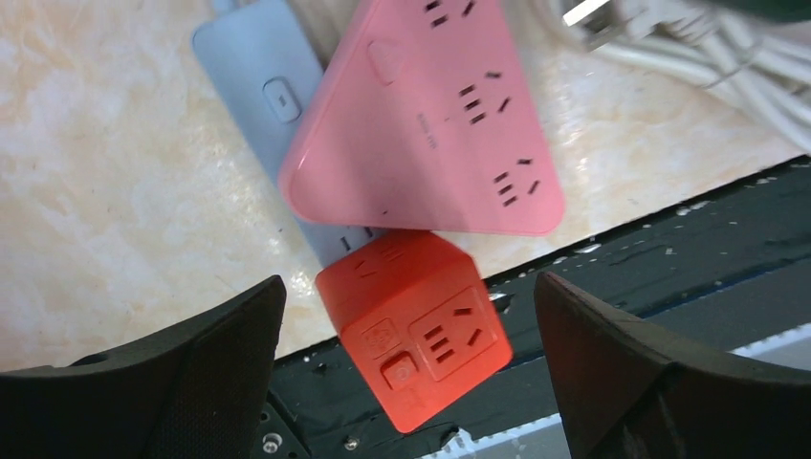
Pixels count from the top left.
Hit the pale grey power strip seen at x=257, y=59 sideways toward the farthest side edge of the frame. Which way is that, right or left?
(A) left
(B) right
(B)
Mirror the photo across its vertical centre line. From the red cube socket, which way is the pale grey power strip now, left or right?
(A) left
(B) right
(B)
